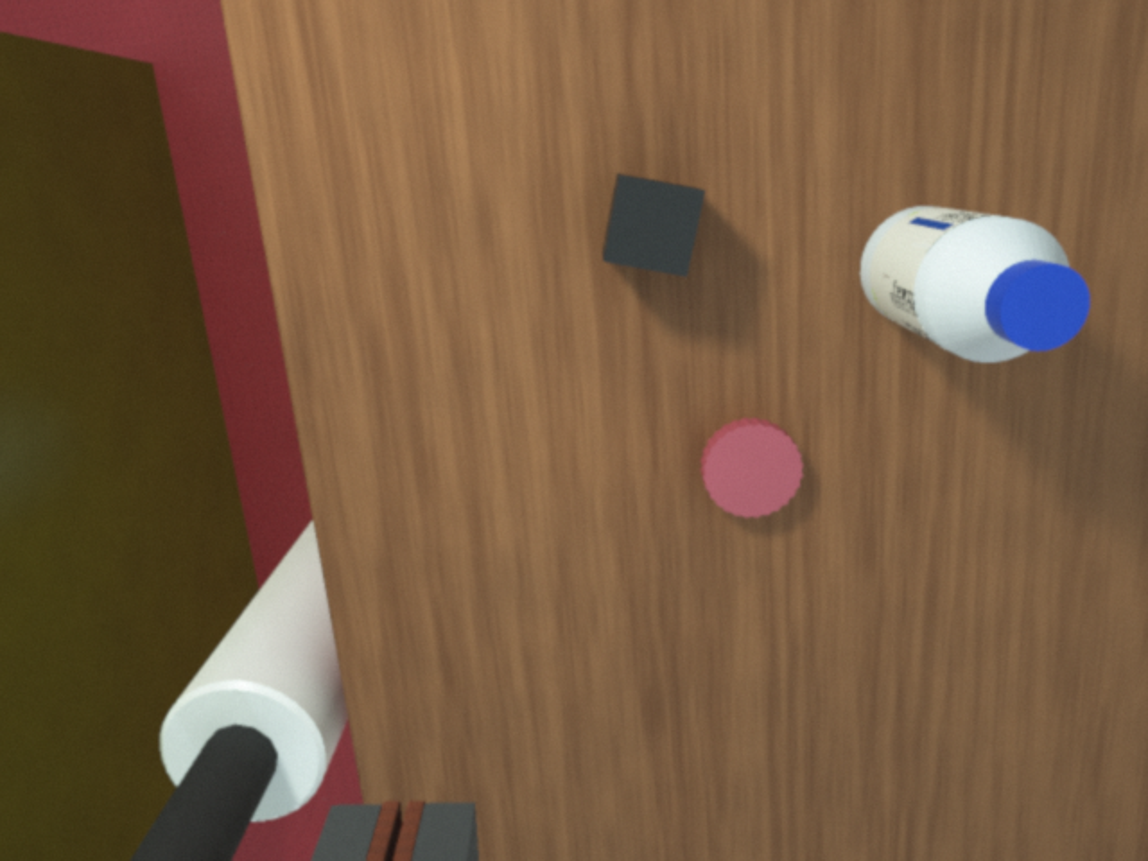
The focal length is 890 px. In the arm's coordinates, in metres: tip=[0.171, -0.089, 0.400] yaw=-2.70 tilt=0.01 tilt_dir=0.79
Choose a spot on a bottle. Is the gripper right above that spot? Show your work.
Bottle: pixel (974, 282)
Going straight down, the gripper lands at: (540, 330)
Error right in the image ≈ 0.163 m
Error up in the image ≈ 0.034 m
Image right, in the arm's axes = (cos(yaw), sin(yaw)) = (cos(-2.70), sin(-2.70)) = (-0.904, -0.427)
Image up, in the arm's axes = (-sin(yaw), cos(yaw)) = (0.427, -0.904)
Move = error right · image right + error up · image up = 0.163 · (-0.904, -0.427) + 0.034 · (0.427, -0.904) = (-0.133, -0.100) m
Goal = tip + move = (0.171, -0.089) + (-0.133, -0.100) = (0.038, -0.189) m
Length of the move = √((-0.133)² + (-0.100)²) = 0.166 m
Lined up (within 0.02 m)? 0.166 ≥ 0.02, so no
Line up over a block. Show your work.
Block: pixel (652, 225)
Going straight down, the gripper lands at: (540, 330)
Error right in the image ≈ 0.051 m
Error up in the image ≈ 0.051 m
Image right, in the arm's axes = (cos(yaw), sin(yaw)) = (cos(-2.70), sin(-2.70)) = (-0.904, -0.427)
Image up, in the arm's axes = (-sin(yaw), cos(yaw)) = (0.427, -0.904)
Move = error right · image right + error up · image up = 0.051 · (-0.904, -0.427) + 0.051 · (0.427, -0.904) = (-0.024, -0.068) m
Goal = tip + move = (0.171, -0.089) + (-0.024, -0.068) = (0.147, -0.157) m
Length of the move = √((-0.024)² + (-0.068)²) = 0.072 m
Lined up already (within 0.02 m)? 0.072 ≥ 0.02, so no
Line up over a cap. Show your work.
Cap: pixel (750, 467)
Going straight down, the gripper lands at: (540, 330)
Error right in the image ≈ 0.102 m
Error up in the image ≈ -0.068 m
Image right, in the arm's axes = (cos(yaw), sin(yaw)) = (cos(-2.70), sin(-2.70)) = (-0.904, -0.427)
Image up, in the arm's axes = (-sin(yaw), cos(yaw)) = (0.427, -0.904)
Move = error right · image right + error up · image up = 0.102 · (-0.904, -0.427) + (-0.068) · (0.427, -0.904) = (-0.121, 0.018) m
Goal = tip + move = (0.171, -0.089) + (-0.121, 0.018) = (0.050, -0.071) m
Length of the move = √((-0.121)² + 0.018²) = 0.122 m
Lined up already (within 0.02 m)? 0.122 ≥ 0.02, so no
